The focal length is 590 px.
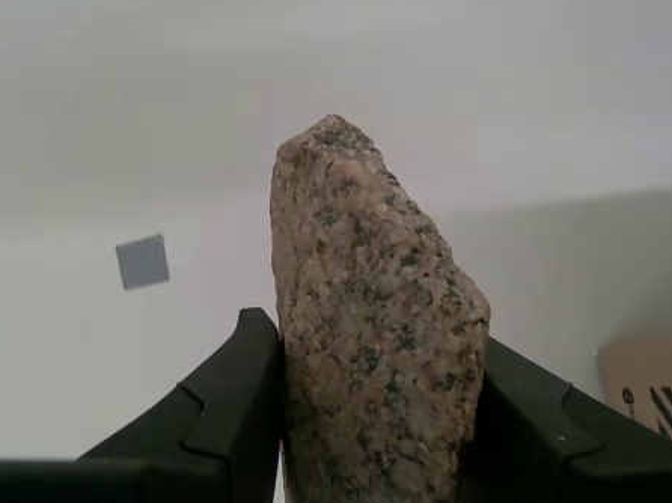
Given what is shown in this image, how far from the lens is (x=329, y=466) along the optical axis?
0.083 metres

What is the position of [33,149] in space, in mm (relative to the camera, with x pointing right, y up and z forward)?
(-157, 53, 297)

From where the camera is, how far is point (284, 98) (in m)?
0.312

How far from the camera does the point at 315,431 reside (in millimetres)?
84

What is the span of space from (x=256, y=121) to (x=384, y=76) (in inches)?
2.88

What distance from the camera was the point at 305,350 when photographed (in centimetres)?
8.6

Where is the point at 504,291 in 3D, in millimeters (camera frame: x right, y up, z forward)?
(82, -20, 298)

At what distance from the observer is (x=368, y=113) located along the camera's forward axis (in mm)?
314

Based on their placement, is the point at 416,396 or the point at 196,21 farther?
the point at 196,21

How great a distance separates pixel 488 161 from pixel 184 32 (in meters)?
0.177

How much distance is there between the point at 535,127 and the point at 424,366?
272 millimetres

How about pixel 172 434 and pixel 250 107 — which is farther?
pixel 250 107

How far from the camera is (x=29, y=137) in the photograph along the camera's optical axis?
0.978 feet

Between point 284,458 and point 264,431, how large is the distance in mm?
17

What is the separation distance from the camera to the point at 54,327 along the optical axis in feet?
0.915

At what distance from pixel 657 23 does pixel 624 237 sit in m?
0.128

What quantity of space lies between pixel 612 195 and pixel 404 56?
0.427 ft

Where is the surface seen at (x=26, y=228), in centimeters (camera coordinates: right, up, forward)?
(-15.6, 1.2, 28.8)

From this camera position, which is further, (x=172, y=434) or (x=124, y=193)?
(x=124, y=193)

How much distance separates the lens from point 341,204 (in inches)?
3.29

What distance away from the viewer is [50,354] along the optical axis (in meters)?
0.276
